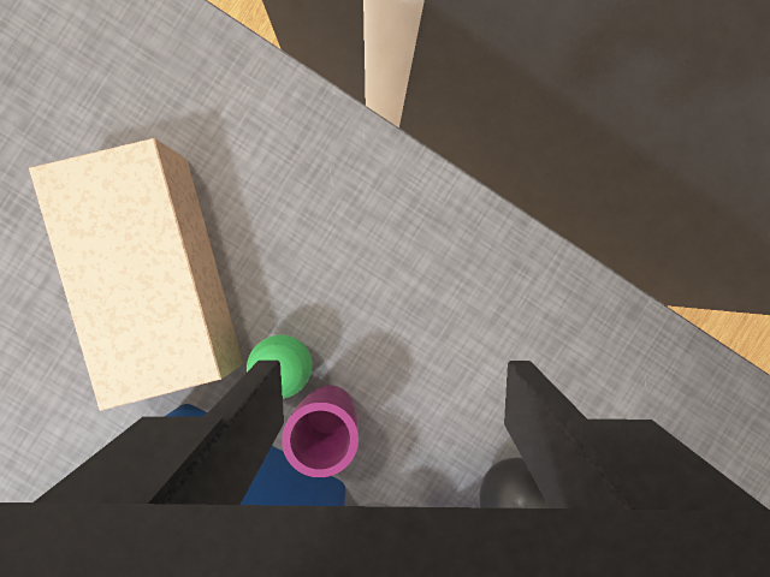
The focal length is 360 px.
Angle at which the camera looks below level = 87 deg
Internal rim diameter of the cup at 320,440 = 36 mm
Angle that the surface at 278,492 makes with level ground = 90 deg
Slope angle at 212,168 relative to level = 0 deg
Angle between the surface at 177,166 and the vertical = 0 deg
